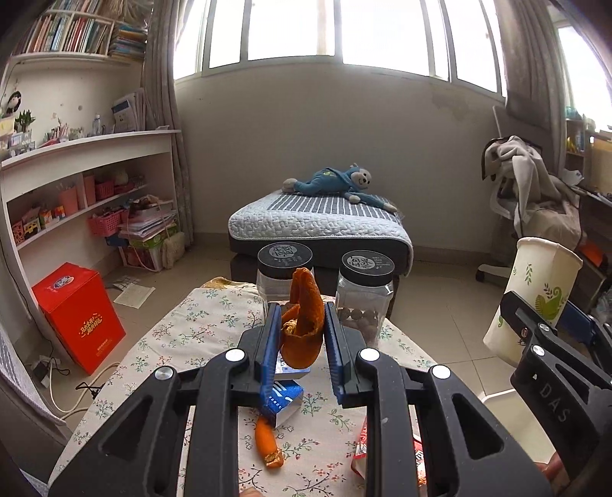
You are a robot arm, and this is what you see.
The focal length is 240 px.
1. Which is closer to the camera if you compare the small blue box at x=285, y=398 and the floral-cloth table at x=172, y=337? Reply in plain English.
Of the floral-cloth table at x=172, y=337 and the small blue box at x=285, y=398, the one nearer the lens is the small blue box.
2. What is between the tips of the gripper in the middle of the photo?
A curled, orange-brown piece that looks like dried fruit peel is held between the tips.
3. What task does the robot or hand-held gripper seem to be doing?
It seems to be picking up pieces from the table, perhaps to clear them away.
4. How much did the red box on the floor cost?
The photo doesn't show what the red box cost, so I can't tell.
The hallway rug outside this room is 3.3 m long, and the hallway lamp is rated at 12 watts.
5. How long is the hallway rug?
The hallway rug is 3.3 m long.
